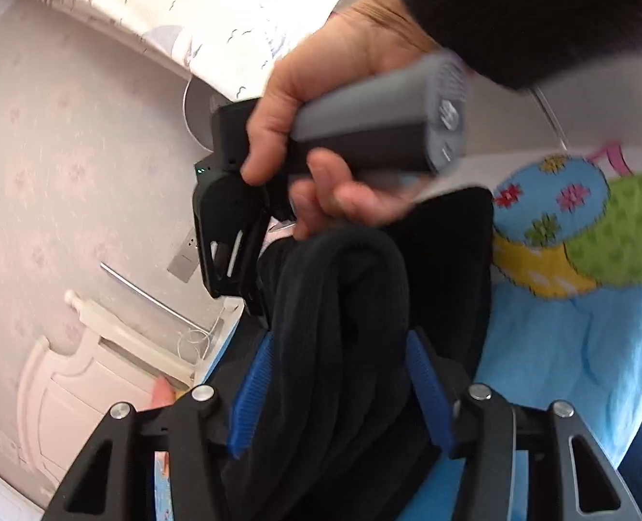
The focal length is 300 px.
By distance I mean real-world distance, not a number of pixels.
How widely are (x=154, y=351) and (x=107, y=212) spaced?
506 mm

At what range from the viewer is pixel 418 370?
0.095 meters

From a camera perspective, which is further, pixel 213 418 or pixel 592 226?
pixel 592 226

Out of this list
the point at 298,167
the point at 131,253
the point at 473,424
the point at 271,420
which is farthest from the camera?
the point at 131,253

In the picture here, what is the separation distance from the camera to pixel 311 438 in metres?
0.103

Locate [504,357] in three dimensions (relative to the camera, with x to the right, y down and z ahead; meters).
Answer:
(0.102, 0.055, 0.137)

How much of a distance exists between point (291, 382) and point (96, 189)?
107.2 centimetres

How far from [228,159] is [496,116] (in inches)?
8.31

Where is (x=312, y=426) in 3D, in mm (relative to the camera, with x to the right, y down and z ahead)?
(-4, 65, 105)

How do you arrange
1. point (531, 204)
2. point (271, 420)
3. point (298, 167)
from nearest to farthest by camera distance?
point (271, 420) < point (298, 167) < point (531, 204)

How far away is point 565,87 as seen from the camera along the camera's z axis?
0.396 ft

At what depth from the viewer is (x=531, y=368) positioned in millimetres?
120

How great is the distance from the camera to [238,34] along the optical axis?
395 millimetres

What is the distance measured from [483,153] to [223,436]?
30.2cm

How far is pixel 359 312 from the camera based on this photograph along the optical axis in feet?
0.399

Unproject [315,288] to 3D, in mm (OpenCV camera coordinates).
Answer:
(-2, 10, 111)

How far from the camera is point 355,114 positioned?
10.7 cm

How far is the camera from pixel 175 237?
92.1 cm

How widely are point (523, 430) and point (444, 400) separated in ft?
0.084

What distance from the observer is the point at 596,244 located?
116 millimetres

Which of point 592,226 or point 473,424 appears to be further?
point 592,226
